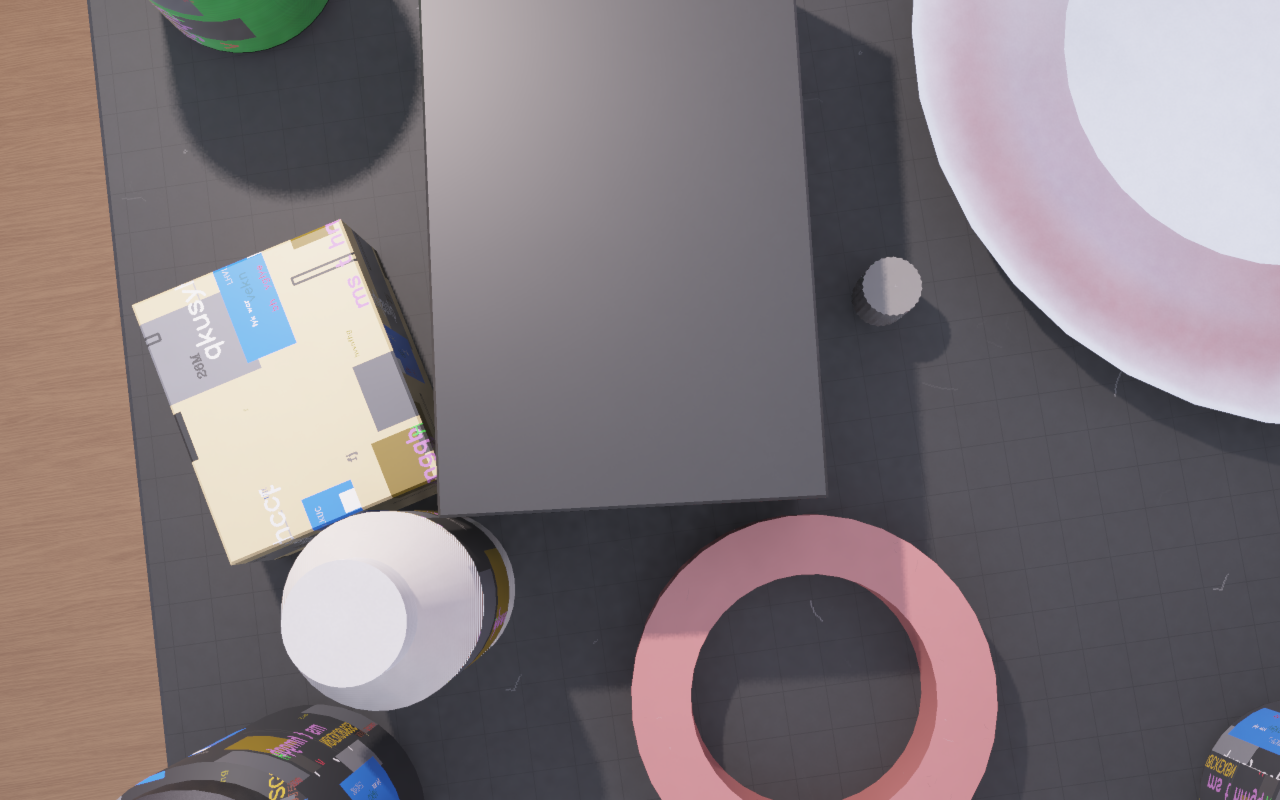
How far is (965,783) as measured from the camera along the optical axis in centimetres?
37.5

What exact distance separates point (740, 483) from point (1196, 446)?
0.174 metres

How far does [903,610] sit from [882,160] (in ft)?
0.497

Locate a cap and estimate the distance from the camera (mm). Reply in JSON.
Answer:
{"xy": [886, 291], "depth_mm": 390}

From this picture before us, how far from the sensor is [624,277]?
0.338 meters

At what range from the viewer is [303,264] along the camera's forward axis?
369 mm

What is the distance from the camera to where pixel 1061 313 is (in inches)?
15.31

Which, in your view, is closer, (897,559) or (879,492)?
(897,559)

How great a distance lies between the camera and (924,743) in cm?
38.3

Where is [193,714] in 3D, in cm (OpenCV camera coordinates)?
(-14.8, 10.4, 40.6)

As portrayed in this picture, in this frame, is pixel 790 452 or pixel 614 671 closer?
pixel 790 452

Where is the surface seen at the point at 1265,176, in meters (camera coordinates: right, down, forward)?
(0.209, -0.075, 0.410)

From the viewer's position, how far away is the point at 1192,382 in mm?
387

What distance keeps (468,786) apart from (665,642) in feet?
0.278

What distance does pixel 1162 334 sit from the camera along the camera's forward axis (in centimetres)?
39.3

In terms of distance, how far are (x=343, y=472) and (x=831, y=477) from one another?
0.519 ft

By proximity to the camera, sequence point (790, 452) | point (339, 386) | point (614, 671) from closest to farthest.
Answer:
point (790, 452) → point (339, 386) → point (614, 671)

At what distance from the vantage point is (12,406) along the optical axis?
1.204 meters
